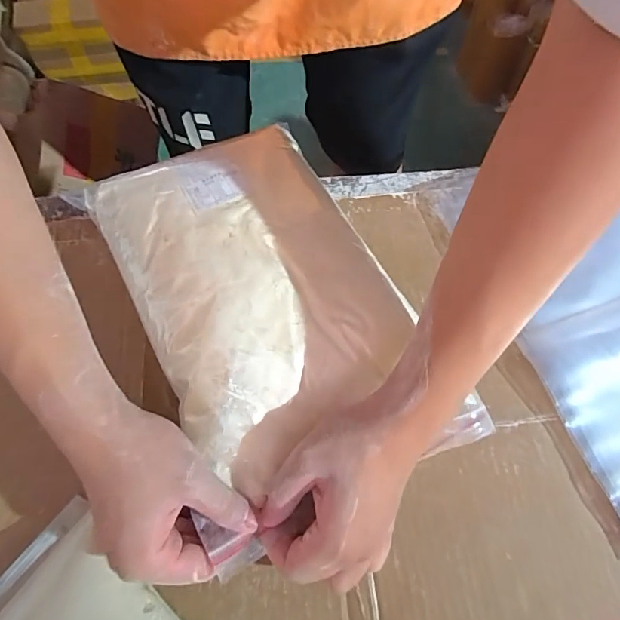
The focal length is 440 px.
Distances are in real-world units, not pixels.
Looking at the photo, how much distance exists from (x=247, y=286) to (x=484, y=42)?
1.489 meters

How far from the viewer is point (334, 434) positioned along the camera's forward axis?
0.266m

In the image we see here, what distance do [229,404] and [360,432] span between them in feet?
0.289

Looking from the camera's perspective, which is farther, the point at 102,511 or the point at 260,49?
the point at 260,49

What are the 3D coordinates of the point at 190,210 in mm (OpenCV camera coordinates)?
(-93, -77, 339)

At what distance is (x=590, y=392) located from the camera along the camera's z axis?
1.140 feet

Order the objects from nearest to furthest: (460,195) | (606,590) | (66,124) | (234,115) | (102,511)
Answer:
(102,511) < (606,590) < (460,195) < (234,115) < (66,124)

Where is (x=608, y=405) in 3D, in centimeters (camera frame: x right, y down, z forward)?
(23.3, 7.5, 34.3)

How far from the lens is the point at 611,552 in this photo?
0.309m

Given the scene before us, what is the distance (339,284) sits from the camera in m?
0.327

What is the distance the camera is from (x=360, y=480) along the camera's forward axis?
0.832 feet

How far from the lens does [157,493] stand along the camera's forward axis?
0.247m

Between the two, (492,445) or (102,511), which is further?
(492,445)

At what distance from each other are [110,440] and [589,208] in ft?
0.942

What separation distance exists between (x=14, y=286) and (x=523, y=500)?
364 millimetres

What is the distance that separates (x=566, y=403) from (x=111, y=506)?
0.329 metres

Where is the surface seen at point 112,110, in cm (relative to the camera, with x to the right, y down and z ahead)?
(-34.0, -34.4, 75.6)

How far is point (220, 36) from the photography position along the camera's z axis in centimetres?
44.9

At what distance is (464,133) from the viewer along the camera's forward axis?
1.443 meters

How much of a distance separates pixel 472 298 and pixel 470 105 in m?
1.426

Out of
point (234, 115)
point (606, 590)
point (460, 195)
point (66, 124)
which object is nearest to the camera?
point (606, 590)

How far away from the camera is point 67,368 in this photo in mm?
247
